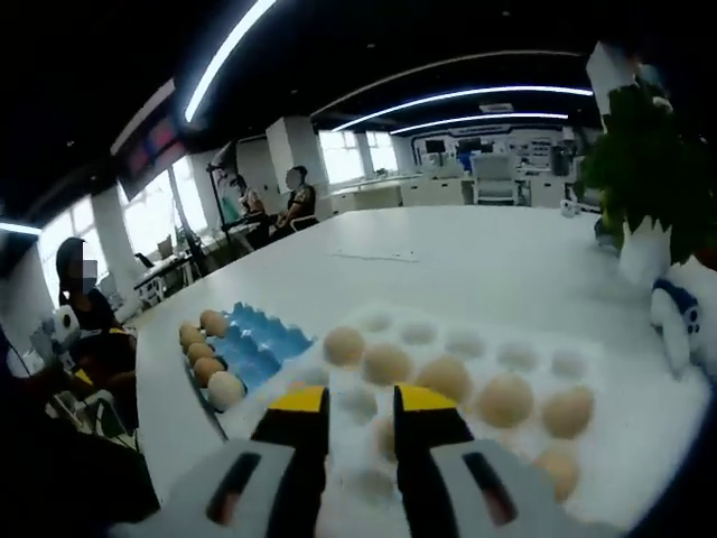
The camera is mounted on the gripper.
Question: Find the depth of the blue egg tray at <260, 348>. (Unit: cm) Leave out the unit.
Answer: 25

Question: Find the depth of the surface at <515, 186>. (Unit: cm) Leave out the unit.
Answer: 190

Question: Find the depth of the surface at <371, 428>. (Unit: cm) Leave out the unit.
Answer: 14

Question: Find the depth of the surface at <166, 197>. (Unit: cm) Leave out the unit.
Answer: 299

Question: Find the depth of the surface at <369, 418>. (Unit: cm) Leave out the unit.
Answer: 15

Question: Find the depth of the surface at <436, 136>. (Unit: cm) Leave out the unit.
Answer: 653

